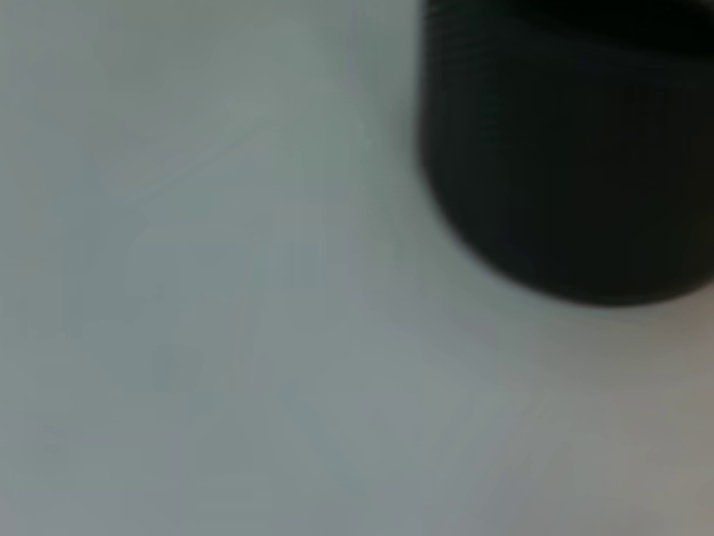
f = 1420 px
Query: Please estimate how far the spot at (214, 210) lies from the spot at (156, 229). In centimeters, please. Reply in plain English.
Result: Roughly 1.4 centimeters in a straight line.
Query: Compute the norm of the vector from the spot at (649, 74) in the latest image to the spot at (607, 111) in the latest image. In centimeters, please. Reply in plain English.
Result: Somewhere around 1.4 centimeters.
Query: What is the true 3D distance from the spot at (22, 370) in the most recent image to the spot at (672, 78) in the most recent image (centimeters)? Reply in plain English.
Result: They're about 15.4 centimeters apart.
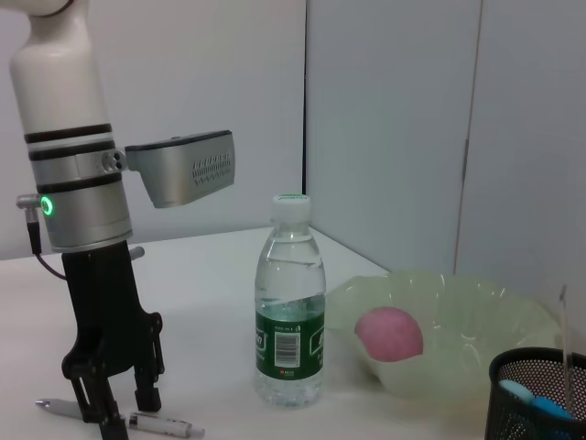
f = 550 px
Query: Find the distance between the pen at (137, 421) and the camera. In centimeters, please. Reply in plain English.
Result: Estimated at 44.5 centimeters.
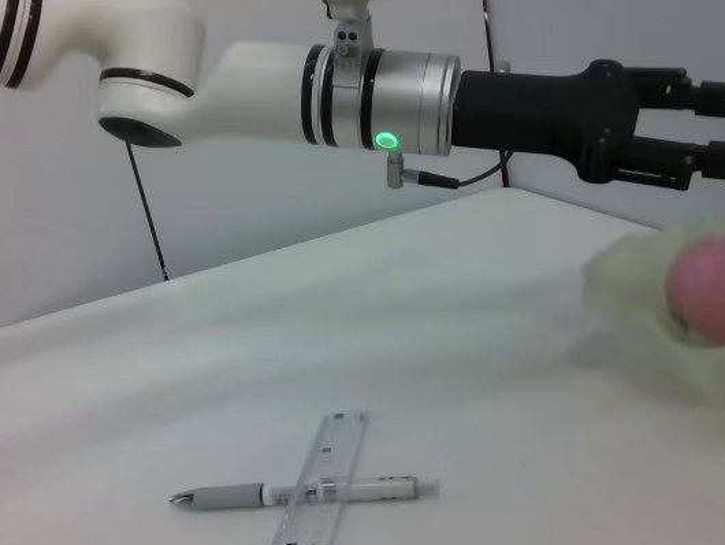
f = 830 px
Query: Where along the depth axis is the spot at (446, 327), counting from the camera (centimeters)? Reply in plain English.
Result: 63.6 centimeters from the camera.
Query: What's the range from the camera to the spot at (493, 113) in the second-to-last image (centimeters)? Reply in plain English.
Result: Roughly 57.7 centimeters from the viewpoint.
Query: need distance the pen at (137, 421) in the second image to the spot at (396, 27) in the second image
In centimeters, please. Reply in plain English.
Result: approx 54.3 centimeters
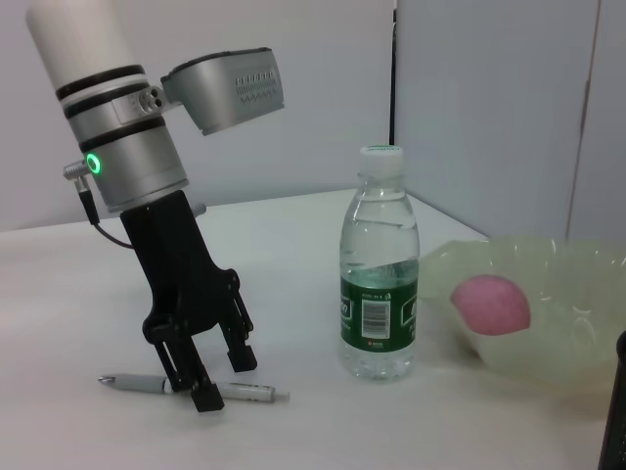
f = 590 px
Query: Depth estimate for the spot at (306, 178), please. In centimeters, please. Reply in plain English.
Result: Its depth is about 95.3 centimeters.
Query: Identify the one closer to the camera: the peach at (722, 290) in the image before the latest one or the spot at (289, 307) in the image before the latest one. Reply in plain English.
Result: The peach at (722, 290) in the image before the latest one, I think.
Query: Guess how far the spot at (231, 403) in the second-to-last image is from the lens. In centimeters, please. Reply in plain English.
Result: It's about 57.8 centimeters away.
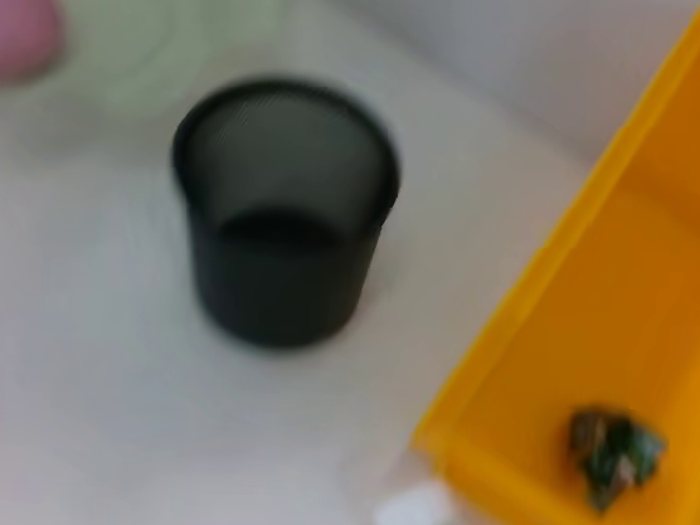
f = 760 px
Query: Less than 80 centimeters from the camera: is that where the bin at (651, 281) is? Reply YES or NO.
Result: YES.
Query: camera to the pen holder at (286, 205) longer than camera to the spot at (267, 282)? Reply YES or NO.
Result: YES.
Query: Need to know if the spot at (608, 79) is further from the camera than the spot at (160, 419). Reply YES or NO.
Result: YES.
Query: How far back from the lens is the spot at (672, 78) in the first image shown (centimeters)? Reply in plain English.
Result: It's roughly 22.7 centimeters from the lens.
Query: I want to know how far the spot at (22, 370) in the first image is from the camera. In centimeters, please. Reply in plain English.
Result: Close to 30.5 centimeters.
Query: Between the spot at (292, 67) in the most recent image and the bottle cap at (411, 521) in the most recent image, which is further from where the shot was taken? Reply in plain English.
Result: the spot at (292, 67) in the most recent image
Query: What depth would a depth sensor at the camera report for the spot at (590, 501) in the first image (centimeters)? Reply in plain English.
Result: It's roughly 29.1 centimeters from the lens.
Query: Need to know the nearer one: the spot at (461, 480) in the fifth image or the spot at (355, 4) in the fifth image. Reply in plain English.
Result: Pretty sure it's the spot at (461, 480) in the fifth image.
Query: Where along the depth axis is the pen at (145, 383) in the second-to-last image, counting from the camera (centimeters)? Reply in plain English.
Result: 45.8 centimeters.
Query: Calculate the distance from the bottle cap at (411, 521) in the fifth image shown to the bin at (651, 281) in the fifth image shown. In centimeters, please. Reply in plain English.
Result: About 18.5 centimeters apart.
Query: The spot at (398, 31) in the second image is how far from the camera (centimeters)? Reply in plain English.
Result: I'd estimate 70.3 centimeters.
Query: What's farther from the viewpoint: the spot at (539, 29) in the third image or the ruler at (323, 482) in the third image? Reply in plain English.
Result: The spot at (539, 29) in the third image is further away.
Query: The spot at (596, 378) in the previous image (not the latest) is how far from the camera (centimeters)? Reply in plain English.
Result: That's 44.3 centimeters.
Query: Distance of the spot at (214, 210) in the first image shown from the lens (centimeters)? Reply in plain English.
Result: I'd say 31.8 centimeters.
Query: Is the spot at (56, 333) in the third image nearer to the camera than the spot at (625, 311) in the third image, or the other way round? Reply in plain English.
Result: The spot at (625, 311) in the third image is the nearer one.
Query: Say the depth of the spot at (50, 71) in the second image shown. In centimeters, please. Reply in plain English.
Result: Its depth is about 35.0 centimeters.
